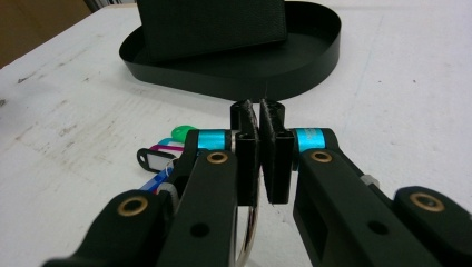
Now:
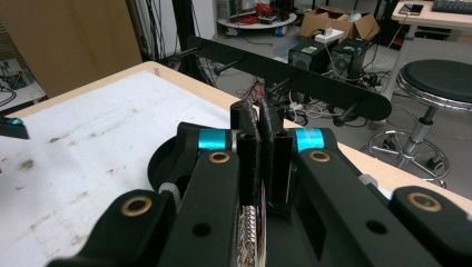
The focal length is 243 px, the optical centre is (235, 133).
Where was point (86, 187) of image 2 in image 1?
[64, 97]
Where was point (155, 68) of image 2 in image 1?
[116, 5]
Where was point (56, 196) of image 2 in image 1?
[35, 112]
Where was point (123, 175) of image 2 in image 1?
[99, 77]
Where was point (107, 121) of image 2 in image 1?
[73, 51]
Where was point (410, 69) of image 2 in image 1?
out of view
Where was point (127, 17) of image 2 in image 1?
out of view
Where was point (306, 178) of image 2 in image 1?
on the gripper
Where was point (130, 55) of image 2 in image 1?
hidden
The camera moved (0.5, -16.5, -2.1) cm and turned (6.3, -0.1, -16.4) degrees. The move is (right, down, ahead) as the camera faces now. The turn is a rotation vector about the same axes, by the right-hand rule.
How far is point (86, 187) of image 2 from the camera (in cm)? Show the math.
Match in image 1: (64, 97)
Lens distortion: small
With the camera's turn undone = (64, 97) rotated by (-6.3, 0.1, 16.4) degrees = (81, 78)
Shift in y = 78 - 187 = -109 px
Pixels from centre = 78 - 133 = -55 px
Depth = (focal length · move down - pixels from centre · move ahead) / shift = (243 · (-16.5) - (-55) · (-2.1)) / (-109) = (-4009.5 - 115.5) / (-109) = -4125 / (-109) = 37.8 cm
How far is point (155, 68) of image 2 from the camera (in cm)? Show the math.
Match in image 1: (116, 5)
Lens distortion: small
With the camera's turn undone = (116, 5) rotated by (-6.3, 0.1, 16.4) degrees = (158, 11)
Shift in y = 11 - 68 = -57 px
Pixels from centre = 11 - 133 = -122 px
Depth = (focal length · move down - pixels from centre · move ahead) / shift = (243 · (-16.5) - (-122) · (-2.1)) / (-57) = (-4009.5 - 256.2) / (-57) = -4265.7 / (-57) = 74.8 cm
